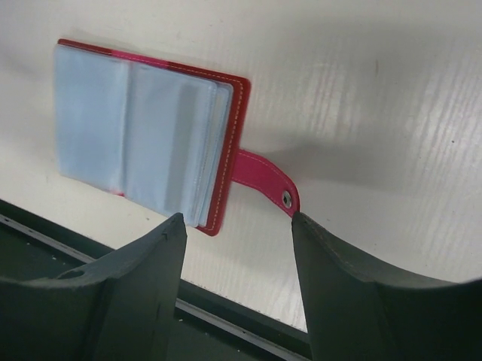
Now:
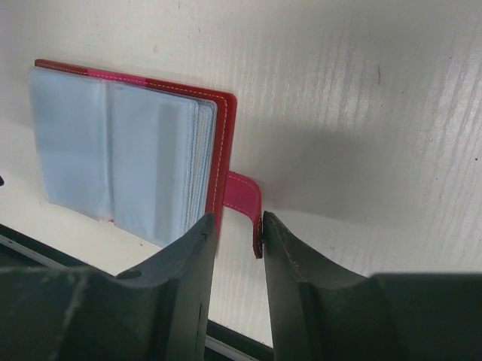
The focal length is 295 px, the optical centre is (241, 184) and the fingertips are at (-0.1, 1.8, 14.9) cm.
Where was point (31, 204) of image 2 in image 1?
[36, 180]
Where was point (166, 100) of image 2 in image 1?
[187, 81]
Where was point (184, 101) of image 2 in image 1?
[204, 83]
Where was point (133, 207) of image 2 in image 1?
[146, 180]
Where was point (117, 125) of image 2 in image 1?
[137, 102]
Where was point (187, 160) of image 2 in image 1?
[203, 137]
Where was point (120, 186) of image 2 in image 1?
[135, 161]
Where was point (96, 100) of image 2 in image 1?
[118, 79]
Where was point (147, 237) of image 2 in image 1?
[156, 209]
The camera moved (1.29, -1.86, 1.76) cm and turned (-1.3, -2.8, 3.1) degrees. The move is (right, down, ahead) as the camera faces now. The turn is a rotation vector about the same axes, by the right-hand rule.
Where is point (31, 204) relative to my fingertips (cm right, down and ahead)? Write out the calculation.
Same point in image 1: (36, 180)
Lens distortion: small
Corrected for the turn = (36, 180) rotated by (1.3, 2.8, -3.1) degrees = (57, 184)
Disparity in x = 57 - 31 = 26 px
Pixels from centre = 57 - 241 = -184 px
Depth = (focal length * move right - pixels from centre * move ahead) / disparity = (295 * 1.29 - (-184) * 1.76) / 26 = (380.55 - (-323.84)) / 26 = 704.39 / 26 = 27.1 cm
Right of the camera ~ -19.6 cm
Down from the camera ~ 1.9 cm
Offset = (right, down, depth) - fingertips = (-19.6, 1.9, 27.1) - (-0.1, 1.8, 14.9) = (-19.5, 0.1, 12.2) cm
Would closing now pinch that exact spot? no
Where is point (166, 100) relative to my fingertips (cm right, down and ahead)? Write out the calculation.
Same point in image 1: (187, 81)
Lens distortion: small
Corrected for the turn = (187, 81) rotated by (1.3, 2.8, -3.1) degrees = (196, 77)
Disparity in x = 196 - 166 = 30 px
Pixels from centre = 196 - 241 = -45 px
Depth = (focal length * move right - pixels from centre * move ahead) / disparity = (295 * 1.29 - (-45) * 1.76) / 30 = (380.55 - (-79.2)) / 30 = 459.75 / 30 = 15.3 cm
Right of the camera = (x - centre x) * depth / focal length = (166 - 241) * 15.3 / 295 = -3.9 cm
Down from the camera = (y - centre y) * depth / focal length = (100 - 184) * 15.3 / 295 = -4.4 cm
Offset = (right, down, depth) - fingertips = (-3.9, -4.4, 15.3) - (-0.1, 1.8, 14.9) = (-3.8, -6.2, 0.4) cm
Would closing now pinch that exact spot? no
